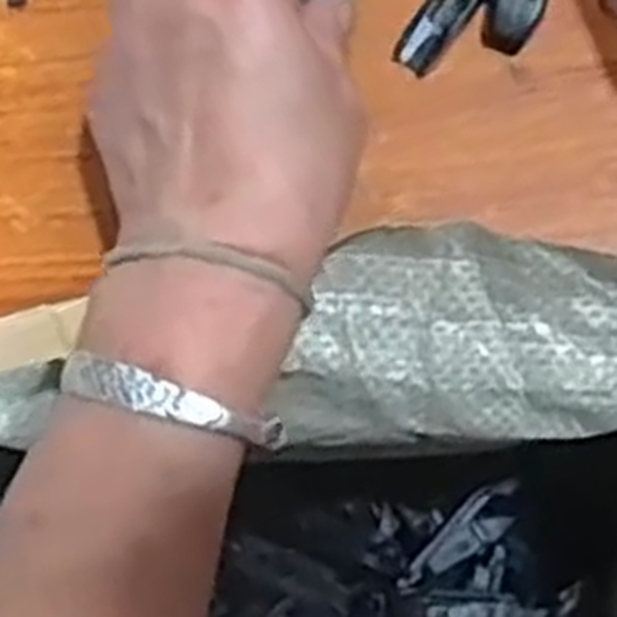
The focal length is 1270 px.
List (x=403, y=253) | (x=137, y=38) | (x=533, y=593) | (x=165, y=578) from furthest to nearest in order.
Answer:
(x=533, y=593)
(x=403, y=253)
(x=137, y=38)
(x=165, y=578)

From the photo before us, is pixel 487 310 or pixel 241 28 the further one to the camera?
pixel 487 310

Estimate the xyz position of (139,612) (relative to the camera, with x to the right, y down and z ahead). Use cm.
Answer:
(-4.0, 7.2, 31.3)

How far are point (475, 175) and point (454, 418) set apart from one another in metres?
0.080

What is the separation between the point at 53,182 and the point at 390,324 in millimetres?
122

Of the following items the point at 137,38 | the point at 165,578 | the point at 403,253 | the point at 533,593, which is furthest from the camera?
the point at 533,593

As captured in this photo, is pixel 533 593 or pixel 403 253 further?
pixel 533 593

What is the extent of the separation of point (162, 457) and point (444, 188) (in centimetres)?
14.5

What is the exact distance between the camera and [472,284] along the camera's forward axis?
1.315ft

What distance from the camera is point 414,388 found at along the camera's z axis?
41.3cm

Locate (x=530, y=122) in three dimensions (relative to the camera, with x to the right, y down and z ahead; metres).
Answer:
(0.074, -0.062, 0.418)

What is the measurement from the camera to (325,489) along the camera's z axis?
64.5 centimetres

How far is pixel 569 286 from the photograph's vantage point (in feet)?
1.297

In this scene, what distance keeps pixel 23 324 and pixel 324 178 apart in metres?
0.111

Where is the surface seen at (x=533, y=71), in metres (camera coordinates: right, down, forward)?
(0.076, -0.080, 0.421)

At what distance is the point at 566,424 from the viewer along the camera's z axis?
1.375 ft

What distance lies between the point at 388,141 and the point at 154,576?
0.169 meters

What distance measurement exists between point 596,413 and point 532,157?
0.086 m

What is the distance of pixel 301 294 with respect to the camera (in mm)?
347

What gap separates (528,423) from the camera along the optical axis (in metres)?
0.421

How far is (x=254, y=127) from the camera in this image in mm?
342

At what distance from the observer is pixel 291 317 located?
0.341 m
